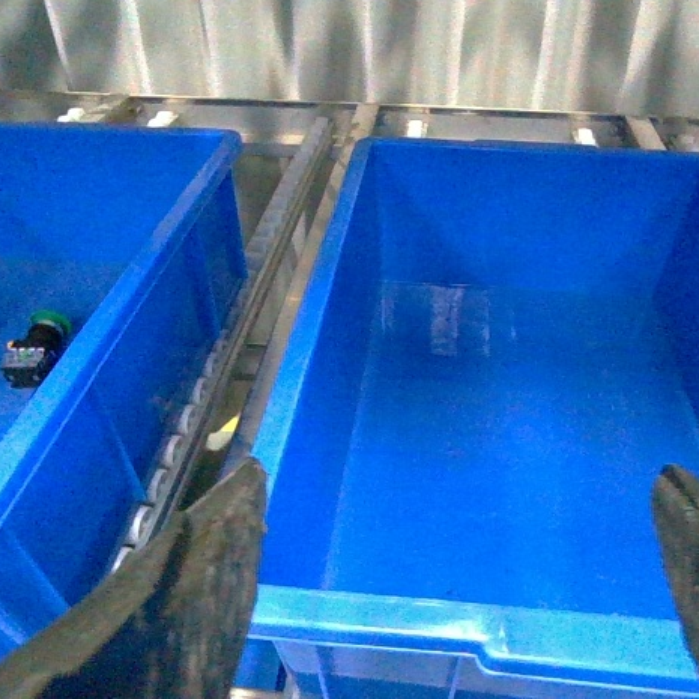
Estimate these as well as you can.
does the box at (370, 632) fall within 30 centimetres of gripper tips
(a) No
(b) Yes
(b) Yes
